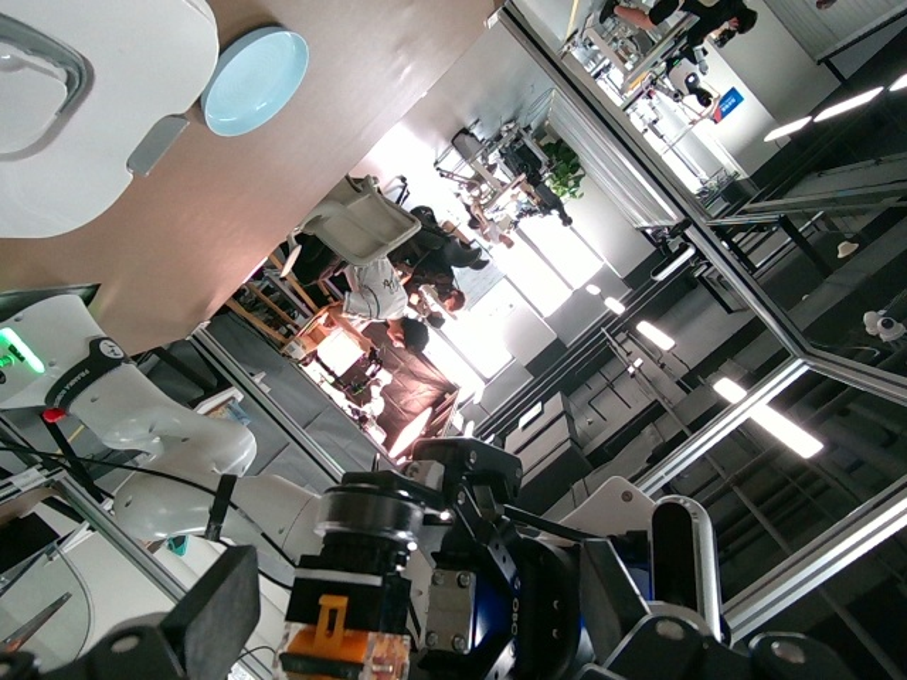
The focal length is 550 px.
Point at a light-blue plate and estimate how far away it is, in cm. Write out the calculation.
Position in the image: (260, 71)
Edge pixels: (208, 124), (298, 34)
Size in pixels = √((298 − 208)² + (124 − 34)²) = 127 px
Physical size ≈ 17.4 cm
Distance from the camera = focal length × physical size ÷ size in pixels = 550 × 17.4 ÷ 127 = 75.4 cm
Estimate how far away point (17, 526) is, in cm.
151.2
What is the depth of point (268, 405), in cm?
147.5
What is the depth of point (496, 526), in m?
0.243
